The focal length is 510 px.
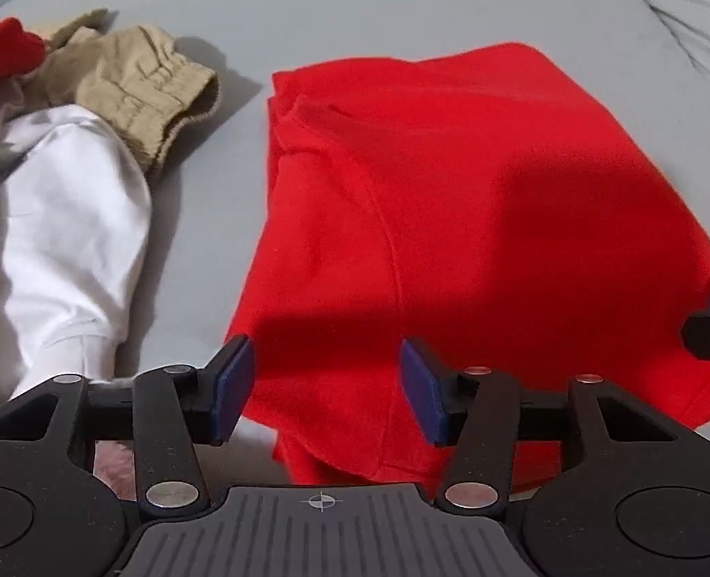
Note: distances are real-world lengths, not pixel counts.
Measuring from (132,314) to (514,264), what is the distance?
0.182 metres

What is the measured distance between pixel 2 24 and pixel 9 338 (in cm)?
19.2

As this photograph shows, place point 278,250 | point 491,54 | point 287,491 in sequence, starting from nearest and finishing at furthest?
point 287,491, point 278,250, point 491,54

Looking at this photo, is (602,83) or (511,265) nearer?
(511,265)

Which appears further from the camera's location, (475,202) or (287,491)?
(475,202)

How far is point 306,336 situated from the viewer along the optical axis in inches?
7.53

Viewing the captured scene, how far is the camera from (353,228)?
212 mm

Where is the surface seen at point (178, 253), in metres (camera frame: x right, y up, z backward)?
(-0.093, 0.017, -0.258)

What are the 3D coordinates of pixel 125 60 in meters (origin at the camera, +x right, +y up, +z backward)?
(-0.161, 0.158, -0.304)

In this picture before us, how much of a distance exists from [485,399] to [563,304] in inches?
4.97

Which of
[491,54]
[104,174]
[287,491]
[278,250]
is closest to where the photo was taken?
[287,491]

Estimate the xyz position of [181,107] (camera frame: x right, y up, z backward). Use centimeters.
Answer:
(-10.4, 10.8, -28.0)

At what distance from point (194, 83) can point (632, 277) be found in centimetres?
26.8

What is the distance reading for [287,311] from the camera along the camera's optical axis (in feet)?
0.636

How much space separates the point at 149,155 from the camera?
27.9 centimetres

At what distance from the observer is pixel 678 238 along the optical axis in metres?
0.210

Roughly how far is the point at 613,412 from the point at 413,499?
0.049 metres

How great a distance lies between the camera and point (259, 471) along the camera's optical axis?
0.666ft

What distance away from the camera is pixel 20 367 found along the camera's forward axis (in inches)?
7.97

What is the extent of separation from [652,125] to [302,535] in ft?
1.171

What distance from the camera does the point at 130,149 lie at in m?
0.282

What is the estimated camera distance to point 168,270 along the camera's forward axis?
25.2 cm

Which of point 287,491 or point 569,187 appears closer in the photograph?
point 287,491
